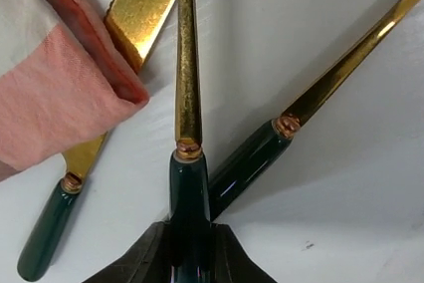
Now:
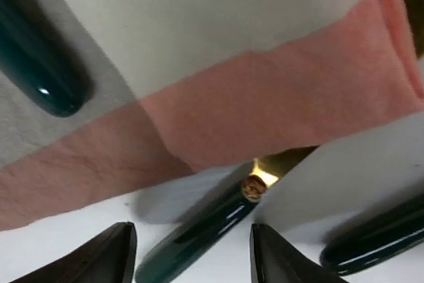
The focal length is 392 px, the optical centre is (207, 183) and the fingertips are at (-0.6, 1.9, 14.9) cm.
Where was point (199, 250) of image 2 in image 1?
[53, 243]
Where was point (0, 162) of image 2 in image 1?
out of view
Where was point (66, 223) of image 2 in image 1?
out of view
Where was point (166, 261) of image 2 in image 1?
[37, 254]
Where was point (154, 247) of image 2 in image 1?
[28, 240]
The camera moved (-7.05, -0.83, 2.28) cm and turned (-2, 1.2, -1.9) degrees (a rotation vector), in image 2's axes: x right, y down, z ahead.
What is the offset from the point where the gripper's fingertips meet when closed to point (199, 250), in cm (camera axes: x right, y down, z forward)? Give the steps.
Match in image 1: (53, 243)
Lens distortion: small
Without the rotation = (53, 243) rotated by (2, -1.2, 1.9) degrees = (42, 224)
Parallax in x = 42 - 199 = -157 px
Pixels from centre = 42 - 207 = -165 px
Depth = (focal length * move right - pixels from centre * move ahead) / parallax = (392 * (-7.05) - (-165) * 2.28) / (-157) = (-2763.6 - (-376.2)) / (-157) = -2387.4 / (-157) = 15.2 cm
Right of the camera = (x - centre x) * depth / focal length = (199 - 207) * 15.2 / 392 = -0.3 cm
Down from the camera = (y - centre y) * depth / focal length = (250 - 183) * 15.2 / 392 = 2.6 cm
From the fingertips = (right, down, depth) - fingertips = (-0.3, 2.6, 15.2) - (-0.6, 1.9, 14.9) = (0.3, 0.7, 0.3) cm
Is that point where the fingertips would close? yes
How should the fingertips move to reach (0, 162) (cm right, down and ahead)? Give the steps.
Match in image 1: out of view, so can't triangulate
Depth: about 13.7 cm
Right of the camera = (x - centre x) * depth / focal length = (0 - 207) * 13.7 / 392 = -7.2 cm
Down from the camera = (y - centre y) * depth / focal length = (162 - 183) * 13.7 / 392 = -0.7 cm
From the fingertips = (right, down, depth) - fingertips = (-7.2, -0.7, 13.7) - (-0.6, 1.9, 14.9) = (-6.6, -2.6, -1.2) cm
Is that point where the fingertips would close? no
